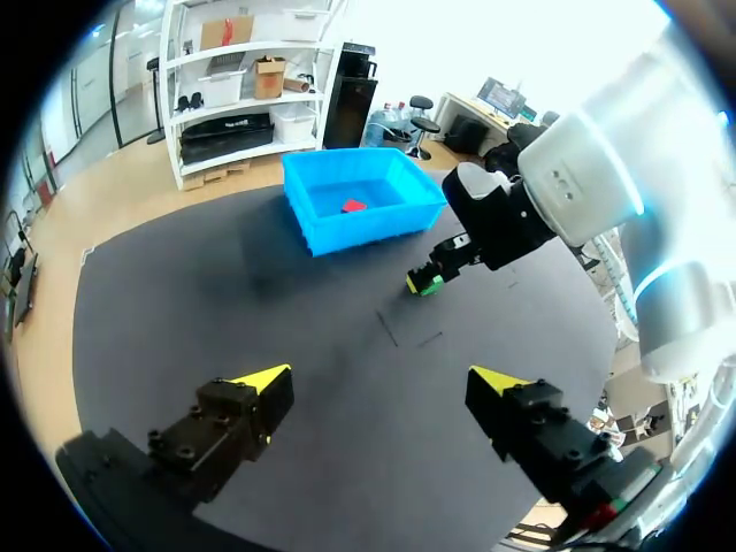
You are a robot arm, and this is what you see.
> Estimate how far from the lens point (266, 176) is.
Depth: 1460 millimetres.
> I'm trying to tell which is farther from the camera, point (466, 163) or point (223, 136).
That's point (223, 136).
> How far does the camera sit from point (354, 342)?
Its depth is about 270 millimetres.
